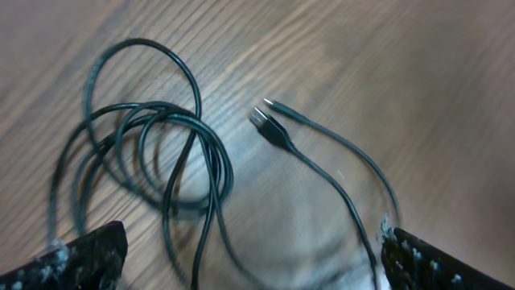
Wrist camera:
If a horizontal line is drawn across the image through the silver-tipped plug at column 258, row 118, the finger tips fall below it.
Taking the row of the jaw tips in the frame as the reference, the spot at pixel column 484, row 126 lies above it.
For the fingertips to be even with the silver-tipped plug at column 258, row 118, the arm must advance 0.152 metres.
